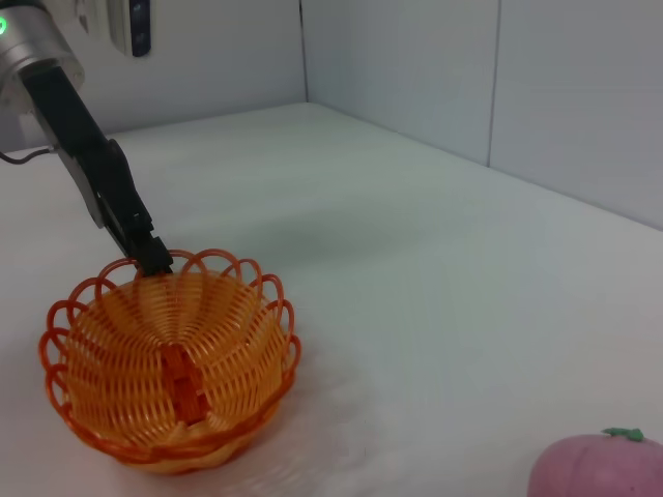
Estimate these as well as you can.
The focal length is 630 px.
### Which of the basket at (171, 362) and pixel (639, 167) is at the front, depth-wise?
It looks like the basket at (171, 362) is nearer.

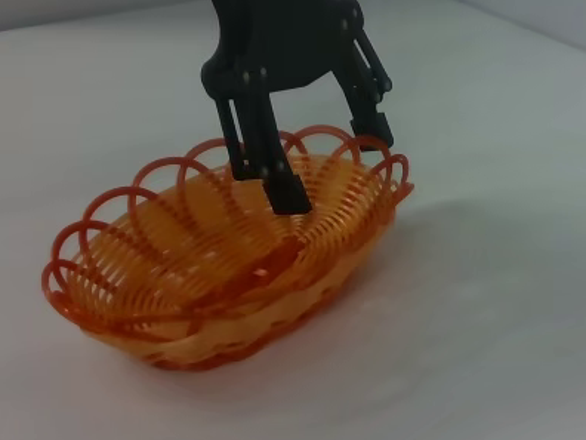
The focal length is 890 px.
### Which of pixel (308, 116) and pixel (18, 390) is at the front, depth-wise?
It looks like pixel (18, 390) is nearer.

